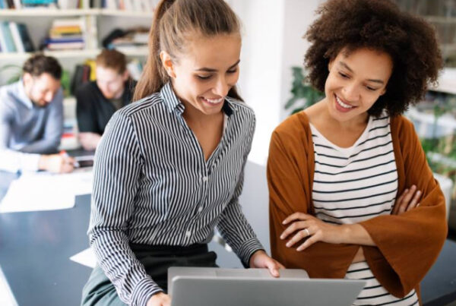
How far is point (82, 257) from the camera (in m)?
1.842
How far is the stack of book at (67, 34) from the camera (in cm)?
435.2
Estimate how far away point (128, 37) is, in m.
4.664
